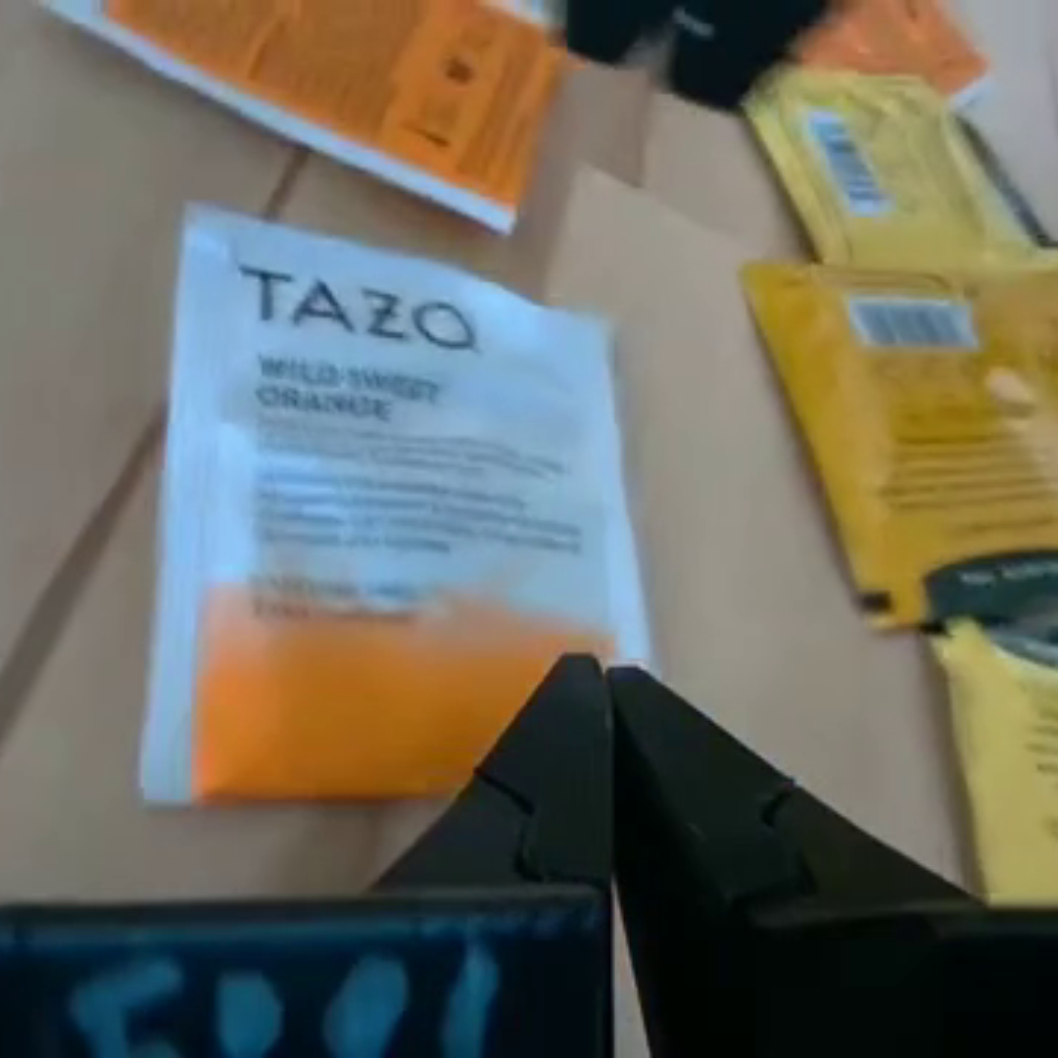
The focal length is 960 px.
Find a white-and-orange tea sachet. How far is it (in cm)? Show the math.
Pixel: (389, 498)
Edge pixels: (161, 505), (633, 537)
Apparent size = √((633 − 161)² + (537 − 505)²) = 473 px
Actual size ≈ 6.8 cm
Distance from the camera = focal length × actual size ÷ apparent size = 960 × 6.8 ÷ 473 = 13.8 cm
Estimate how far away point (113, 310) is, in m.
0.128
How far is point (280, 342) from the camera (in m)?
0.135
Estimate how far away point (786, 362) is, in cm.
17.6
